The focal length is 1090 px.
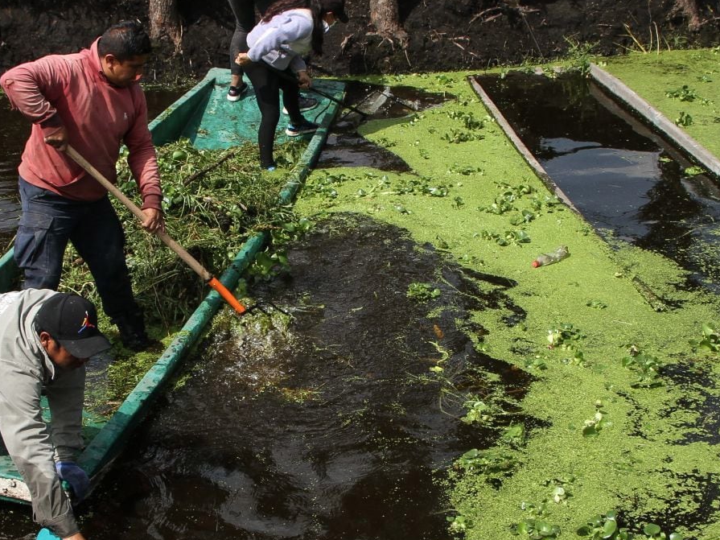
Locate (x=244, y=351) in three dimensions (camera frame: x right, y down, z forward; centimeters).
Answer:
(-59, 41, 557)

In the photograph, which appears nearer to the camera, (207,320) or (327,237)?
(207,320)

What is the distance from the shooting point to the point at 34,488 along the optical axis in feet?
12.4

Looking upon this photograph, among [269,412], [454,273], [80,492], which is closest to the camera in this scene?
[80,492]

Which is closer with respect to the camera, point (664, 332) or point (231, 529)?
point (231, 529)

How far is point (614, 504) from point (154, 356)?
95.4 inches

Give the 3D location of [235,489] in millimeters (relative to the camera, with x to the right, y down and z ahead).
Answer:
(-516, 908, 4551)

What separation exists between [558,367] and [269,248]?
2.07 m

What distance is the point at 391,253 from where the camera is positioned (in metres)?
6.61

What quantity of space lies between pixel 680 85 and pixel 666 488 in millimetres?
6606

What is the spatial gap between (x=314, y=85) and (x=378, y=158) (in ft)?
4.79

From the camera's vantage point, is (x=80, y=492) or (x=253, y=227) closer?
(x=80, y=492)

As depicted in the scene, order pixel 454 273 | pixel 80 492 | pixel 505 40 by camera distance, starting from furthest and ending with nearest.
pixel 505 40 → pixel 454 273 → pixel 80 492

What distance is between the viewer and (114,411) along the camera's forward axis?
4.94m

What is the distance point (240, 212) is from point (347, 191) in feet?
4.33

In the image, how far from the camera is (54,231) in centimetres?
501

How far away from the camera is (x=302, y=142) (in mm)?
8541

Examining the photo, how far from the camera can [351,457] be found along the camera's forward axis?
186 inches

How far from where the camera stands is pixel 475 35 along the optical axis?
11.7 metres

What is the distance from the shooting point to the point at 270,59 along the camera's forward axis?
764 cm

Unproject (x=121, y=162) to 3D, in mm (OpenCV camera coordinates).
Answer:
(-1488, -667, 6784)

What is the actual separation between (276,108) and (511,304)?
2665 mm

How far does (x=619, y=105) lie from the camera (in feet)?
32.9
